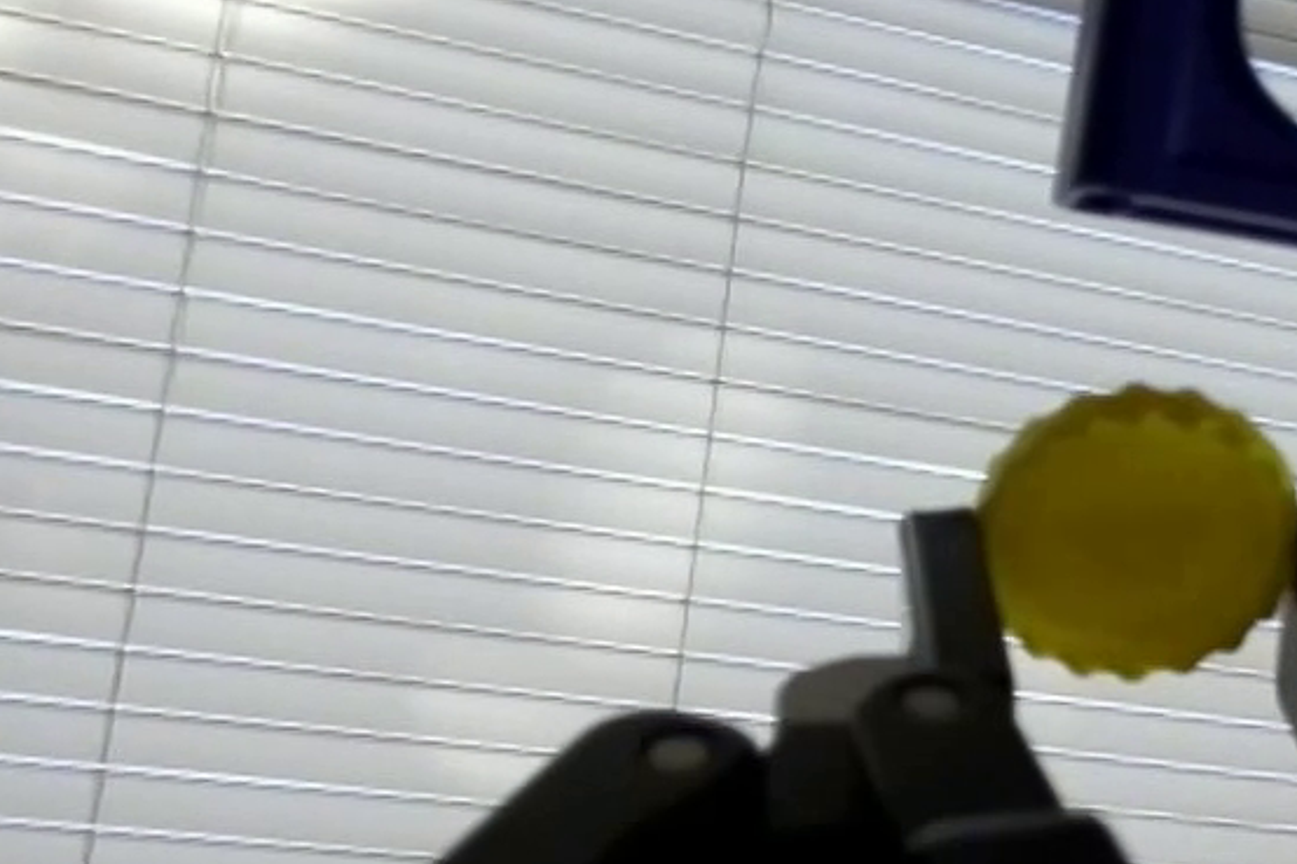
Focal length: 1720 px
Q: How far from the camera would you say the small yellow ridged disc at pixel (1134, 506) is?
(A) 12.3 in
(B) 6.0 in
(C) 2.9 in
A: B
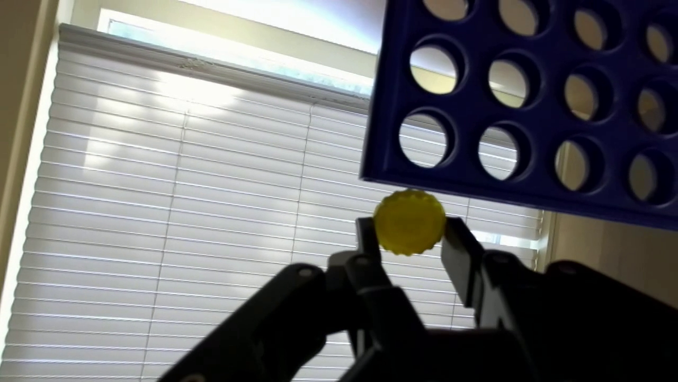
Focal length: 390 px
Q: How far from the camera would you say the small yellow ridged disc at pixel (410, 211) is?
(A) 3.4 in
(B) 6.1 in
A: B
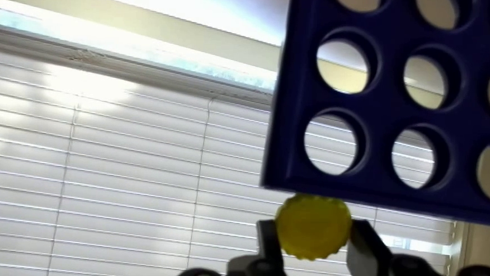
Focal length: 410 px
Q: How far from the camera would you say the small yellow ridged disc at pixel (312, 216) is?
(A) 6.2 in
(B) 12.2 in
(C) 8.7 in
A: A
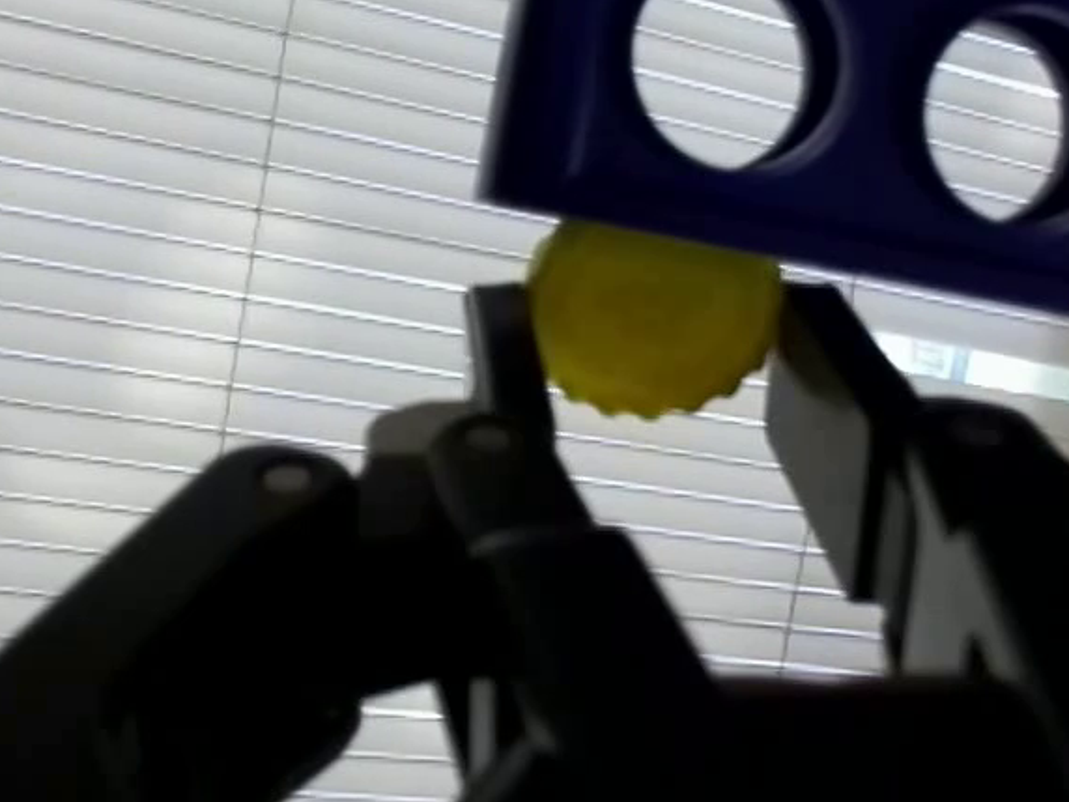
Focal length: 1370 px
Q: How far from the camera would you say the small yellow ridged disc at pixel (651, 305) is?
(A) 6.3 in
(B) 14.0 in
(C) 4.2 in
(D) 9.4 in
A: A
